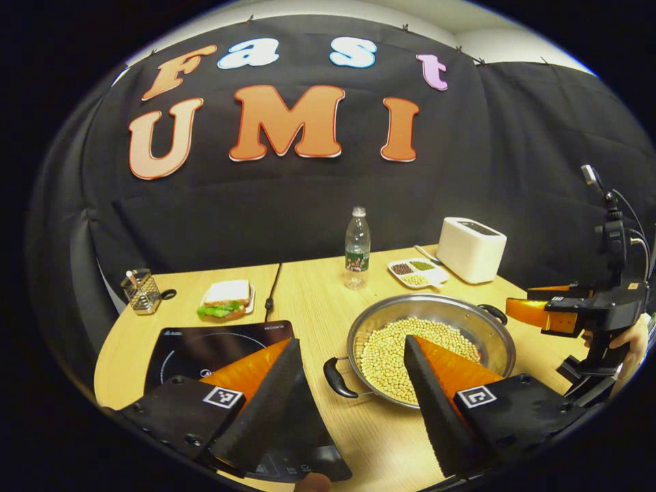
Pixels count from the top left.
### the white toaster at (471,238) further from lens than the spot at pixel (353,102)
no

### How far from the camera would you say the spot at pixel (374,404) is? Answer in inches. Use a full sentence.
Along the camera's viewing axis, the spot at pixel (374,404) is 8.2in out.

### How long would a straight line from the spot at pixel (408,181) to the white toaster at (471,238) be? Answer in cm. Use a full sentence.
The actual distance between the spot at pixel (408,181) and the white toaster at (471,238) is close to 36.2cm.

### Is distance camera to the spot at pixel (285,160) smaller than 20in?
no

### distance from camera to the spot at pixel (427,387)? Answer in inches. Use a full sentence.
The camera sees the spot at pixel (427,387) at a depth of 2.9in.

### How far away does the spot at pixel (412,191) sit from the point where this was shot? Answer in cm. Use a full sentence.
Along the camera's viewing axis, the spot at pixel (412,191) is 77.1cm out.

